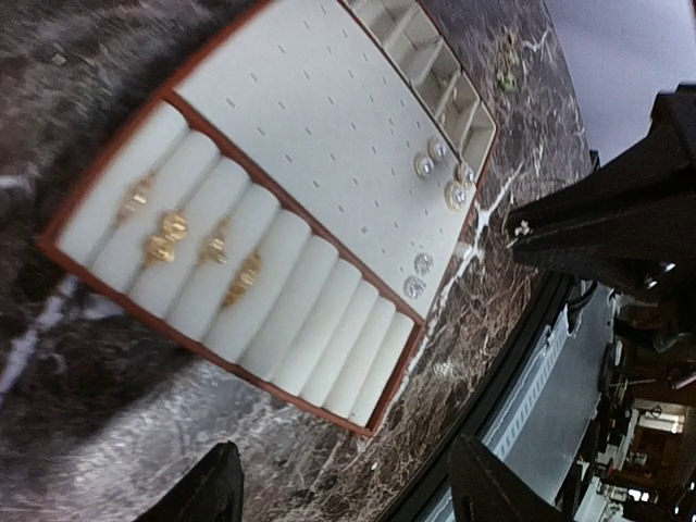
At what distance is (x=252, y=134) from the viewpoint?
11.9cm

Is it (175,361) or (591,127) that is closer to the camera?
(175,361)

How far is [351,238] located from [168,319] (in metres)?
0.08

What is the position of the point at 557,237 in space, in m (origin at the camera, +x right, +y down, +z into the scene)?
(0.081, -0.009, 0.123)

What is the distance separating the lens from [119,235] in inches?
3.70

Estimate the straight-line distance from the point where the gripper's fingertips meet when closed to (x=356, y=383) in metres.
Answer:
0.06

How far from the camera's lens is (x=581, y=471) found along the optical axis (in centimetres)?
55.3

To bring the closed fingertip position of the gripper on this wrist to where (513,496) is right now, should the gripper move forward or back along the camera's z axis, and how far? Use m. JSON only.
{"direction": "back", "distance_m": 0.033}

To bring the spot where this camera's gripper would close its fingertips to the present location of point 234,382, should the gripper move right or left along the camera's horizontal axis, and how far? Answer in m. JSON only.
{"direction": "left", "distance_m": 0.045}

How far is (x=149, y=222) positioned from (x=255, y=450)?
0.11 metres

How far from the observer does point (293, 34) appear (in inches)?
4.97

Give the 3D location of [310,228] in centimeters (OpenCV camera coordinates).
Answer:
(-1.0, -1.2, 13.7)

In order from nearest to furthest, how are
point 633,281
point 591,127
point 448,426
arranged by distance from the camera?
1. point 633,281
2. point 448,426
3. point 591,127

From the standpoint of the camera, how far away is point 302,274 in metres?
0.14

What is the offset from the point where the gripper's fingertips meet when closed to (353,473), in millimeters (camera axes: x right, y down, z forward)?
(6, 65, 95)

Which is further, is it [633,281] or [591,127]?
[591,127]

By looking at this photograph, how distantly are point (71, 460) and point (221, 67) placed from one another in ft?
0.49

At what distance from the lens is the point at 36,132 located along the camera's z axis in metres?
0.09

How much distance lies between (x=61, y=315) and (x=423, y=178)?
6.49 inches

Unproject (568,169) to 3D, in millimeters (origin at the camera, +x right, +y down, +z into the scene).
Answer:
(297, -121, 412)

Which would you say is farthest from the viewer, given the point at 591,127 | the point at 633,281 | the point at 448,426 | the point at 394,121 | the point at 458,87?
the point at 591,127

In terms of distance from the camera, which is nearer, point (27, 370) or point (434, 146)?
point (27, 370)

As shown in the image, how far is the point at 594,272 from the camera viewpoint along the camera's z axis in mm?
132

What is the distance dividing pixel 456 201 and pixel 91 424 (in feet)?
0.64

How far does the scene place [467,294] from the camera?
0.25 metres

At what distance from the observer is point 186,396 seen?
12.9 centimetres

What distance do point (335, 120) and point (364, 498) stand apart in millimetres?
206
